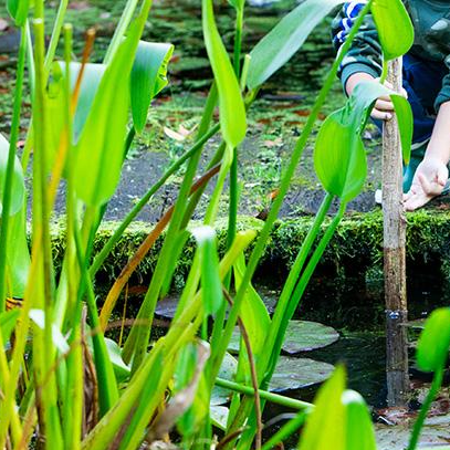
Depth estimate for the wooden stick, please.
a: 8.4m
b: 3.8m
b: 3.8m

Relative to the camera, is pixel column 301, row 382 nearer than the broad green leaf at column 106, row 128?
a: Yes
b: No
b: No

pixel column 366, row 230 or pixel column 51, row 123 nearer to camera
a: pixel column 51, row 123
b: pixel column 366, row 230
a: pixel column 51, row 123

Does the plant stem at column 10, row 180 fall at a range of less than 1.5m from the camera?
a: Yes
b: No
b: No

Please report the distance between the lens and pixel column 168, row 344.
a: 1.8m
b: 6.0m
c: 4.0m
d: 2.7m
d: 2.7m

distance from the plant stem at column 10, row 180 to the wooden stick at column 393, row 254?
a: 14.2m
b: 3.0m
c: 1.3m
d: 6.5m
c: 1.3m

